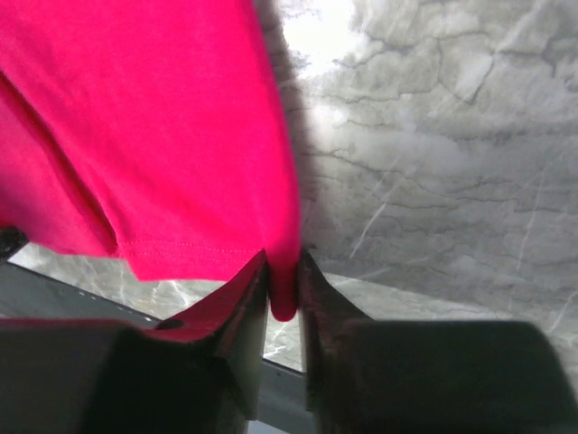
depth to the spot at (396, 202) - 0.115 metres
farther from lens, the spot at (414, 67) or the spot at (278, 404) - the spot at (278, 404)
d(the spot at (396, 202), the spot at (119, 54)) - 0.099 metres
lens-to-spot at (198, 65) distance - 0.103 metres
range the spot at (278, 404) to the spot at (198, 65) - 0.252 metres
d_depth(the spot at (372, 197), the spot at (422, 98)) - 0.026 metres
